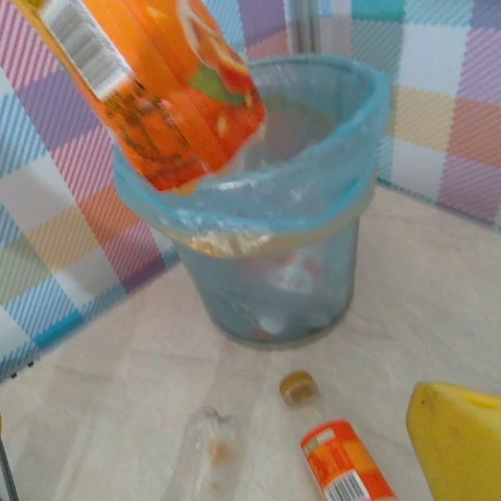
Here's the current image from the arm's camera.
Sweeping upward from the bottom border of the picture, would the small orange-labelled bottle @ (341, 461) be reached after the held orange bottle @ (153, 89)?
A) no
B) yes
A
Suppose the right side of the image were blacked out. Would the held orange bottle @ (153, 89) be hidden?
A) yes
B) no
B
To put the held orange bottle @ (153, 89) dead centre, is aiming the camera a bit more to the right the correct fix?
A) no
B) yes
A
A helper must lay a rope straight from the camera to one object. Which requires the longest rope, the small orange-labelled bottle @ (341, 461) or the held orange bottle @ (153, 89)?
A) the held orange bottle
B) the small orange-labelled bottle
B
